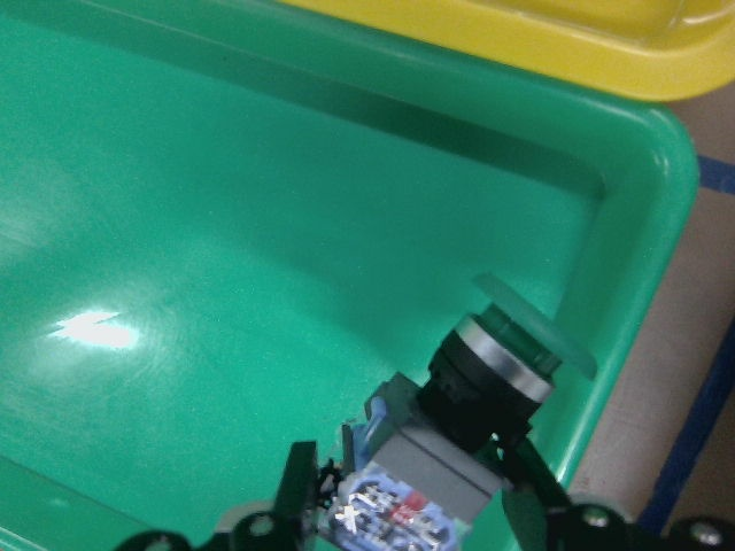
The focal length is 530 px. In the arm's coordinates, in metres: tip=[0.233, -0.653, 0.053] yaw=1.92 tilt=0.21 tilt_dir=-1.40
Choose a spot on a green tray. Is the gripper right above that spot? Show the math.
Green tray: at (258, 195)
Where the gripper would land: (427, 409)
Offset right in the picture ≈ -0.065 m
Offset up in the picture ≈ 0.087 m
Picture right, in the arm's axes = (cos(yaw), sin(yaw)) = (cos(1.92), sin(1.92)) = (-0.342, 0.940)
Picture up, in the arm's axes = (-sin(yaw), cos(yaw)) = (-0.940, -0.342)
Move = offset right × picture right + offset up × picture up = -0.065 × (-0.342, 0.940) + 0.087 × (-0.940, -0.342) = (-0.060, -0.091) m
New position = tip + move = (0.233, -0.653) + (-0.060, -0.091) = (0.173, -0.744) m
Length of the move = √((-0.060)² + (-0.091)²) = 0.109 m
Lined up (within 0.02 m)? 0.109 ≥ 0.02, so no
